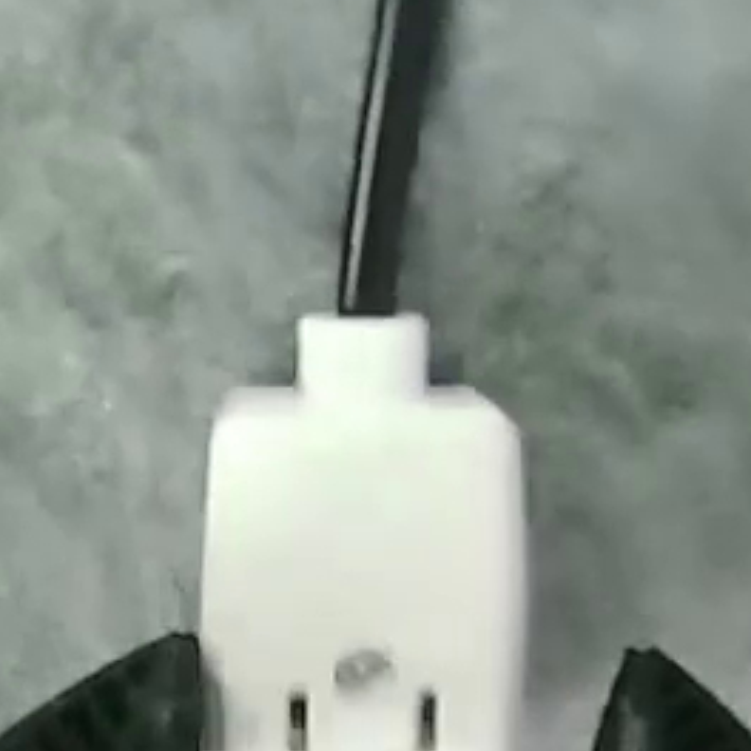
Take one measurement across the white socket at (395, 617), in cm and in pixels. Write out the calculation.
Physical size ≈ 3.0 cm
Edges: (200, 617), (524, 617)
Size in the image = 524 - 200 = 324 px
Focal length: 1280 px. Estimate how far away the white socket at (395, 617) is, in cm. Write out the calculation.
Distance from the camera = focal length * physical size / size in the image = 1280 * 3.0 / 324 = 11.9 cm
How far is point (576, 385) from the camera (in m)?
0.13
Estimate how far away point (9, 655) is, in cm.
14.6
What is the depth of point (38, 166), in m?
0.12
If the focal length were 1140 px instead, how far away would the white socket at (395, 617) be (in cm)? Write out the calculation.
Distance from the camera = focal length * physical size / size in the image = 1140 * 3.0 / 324 = 10.6 cm
